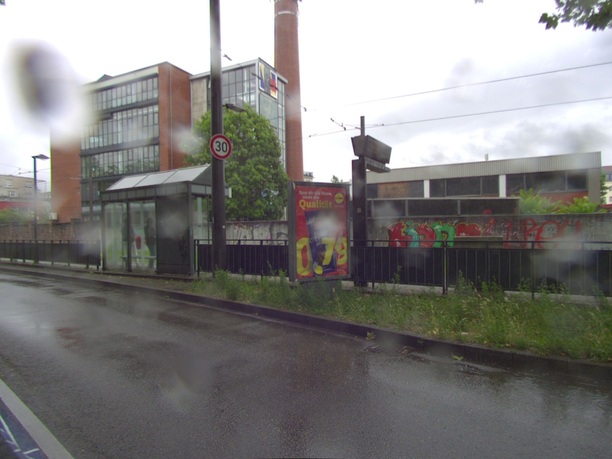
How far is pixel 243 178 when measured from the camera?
105ft

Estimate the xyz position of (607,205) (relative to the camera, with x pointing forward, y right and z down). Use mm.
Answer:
(17864, 14023, -1101)

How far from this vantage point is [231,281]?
7.67 metres

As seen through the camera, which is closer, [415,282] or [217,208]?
[415,282]

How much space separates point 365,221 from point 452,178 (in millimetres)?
16361

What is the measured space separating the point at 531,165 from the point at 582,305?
17.8m

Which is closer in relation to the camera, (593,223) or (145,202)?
(145,202)

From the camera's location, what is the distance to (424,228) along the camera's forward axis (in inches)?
661

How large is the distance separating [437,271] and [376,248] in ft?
4.11

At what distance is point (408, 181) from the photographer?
77.1ft

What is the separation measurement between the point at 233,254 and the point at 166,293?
182 cm

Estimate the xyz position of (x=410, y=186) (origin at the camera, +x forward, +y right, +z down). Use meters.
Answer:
(23.43, 6.44, -2.54)

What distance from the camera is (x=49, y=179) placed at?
1796 inches

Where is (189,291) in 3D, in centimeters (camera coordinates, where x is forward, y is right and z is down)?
(880, -269, 138)

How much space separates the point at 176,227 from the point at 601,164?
20651 millimetres

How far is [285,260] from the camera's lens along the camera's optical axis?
29.2 feet

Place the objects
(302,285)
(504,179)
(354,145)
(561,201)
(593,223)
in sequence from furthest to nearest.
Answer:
(504,179) > (561,201) > (593,223) > (354,145) > (302,285)

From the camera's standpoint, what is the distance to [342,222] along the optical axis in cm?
760

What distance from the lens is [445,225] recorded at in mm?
16461

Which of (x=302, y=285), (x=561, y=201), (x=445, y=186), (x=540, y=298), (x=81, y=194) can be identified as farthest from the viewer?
(x=81, y=194)

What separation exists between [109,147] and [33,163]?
27827mm

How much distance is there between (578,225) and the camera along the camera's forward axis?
15343 mm

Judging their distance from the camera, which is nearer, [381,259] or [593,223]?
[381,259]
